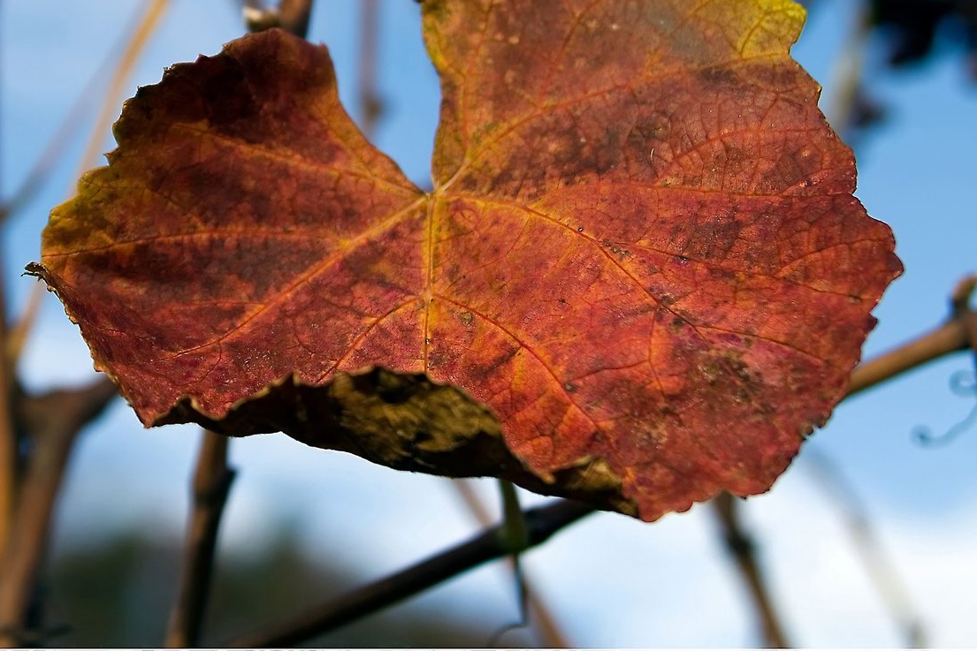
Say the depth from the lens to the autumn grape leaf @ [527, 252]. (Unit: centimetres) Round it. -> I'd say 23 cm.
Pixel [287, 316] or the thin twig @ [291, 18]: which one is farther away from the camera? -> That's the thin twig @ [291, 18].
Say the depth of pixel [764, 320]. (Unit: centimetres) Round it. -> About 22 cm from the camera.
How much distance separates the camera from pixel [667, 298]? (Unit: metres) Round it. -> Estimated at 0.23 m.
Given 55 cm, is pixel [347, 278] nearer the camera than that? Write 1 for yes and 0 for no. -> 1
